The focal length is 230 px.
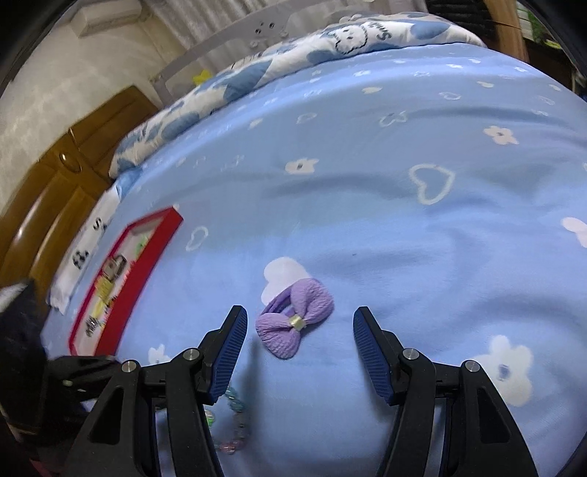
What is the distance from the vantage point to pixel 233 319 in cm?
10.1

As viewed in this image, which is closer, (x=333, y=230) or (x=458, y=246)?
(x=458, y=246)

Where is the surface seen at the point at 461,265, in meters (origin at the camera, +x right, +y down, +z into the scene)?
(0.092, 0.008, 0.103)

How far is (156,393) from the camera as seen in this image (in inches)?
2.38

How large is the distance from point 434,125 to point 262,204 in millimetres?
215

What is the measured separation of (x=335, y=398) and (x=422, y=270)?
0.084 m

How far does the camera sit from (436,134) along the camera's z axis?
0.181 meters

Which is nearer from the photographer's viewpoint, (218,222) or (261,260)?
(261,260)

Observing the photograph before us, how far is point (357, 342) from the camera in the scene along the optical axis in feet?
0.350

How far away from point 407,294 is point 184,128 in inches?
40.86

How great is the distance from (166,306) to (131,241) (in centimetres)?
27.7

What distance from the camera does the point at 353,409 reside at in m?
0.087

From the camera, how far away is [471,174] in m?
0.136

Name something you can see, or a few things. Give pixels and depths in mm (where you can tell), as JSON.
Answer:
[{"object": "purple bow hair clip", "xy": [295, 317], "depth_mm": 121}, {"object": "wooden door", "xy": [55, 198]}]

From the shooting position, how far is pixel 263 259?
0.176 meters

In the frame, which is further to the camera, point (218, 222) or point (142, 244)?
point (142, 244)

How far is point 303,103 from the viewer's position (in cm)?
37.6

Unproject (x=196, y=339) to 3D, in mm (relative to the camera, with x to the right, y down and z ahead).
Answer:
(-79, 69, 156)
